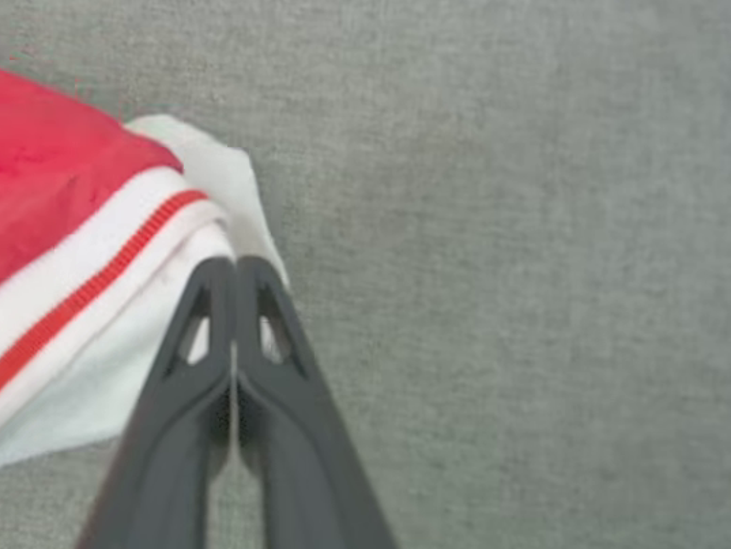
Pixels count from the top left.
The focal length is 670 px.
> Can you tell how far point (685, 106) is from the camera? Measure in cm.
Close to 18.8 centimetres.
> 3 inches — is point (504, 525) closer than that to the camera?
No
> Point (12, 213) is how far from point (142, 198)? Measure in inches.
I get 1.2 inches.
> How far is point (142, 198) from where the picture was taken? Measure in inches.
Estimated at 5.3 inches.
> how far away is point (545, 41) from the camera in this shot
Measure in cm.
Close to 18.4 centimetres.
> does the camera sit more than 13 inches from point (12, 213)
No
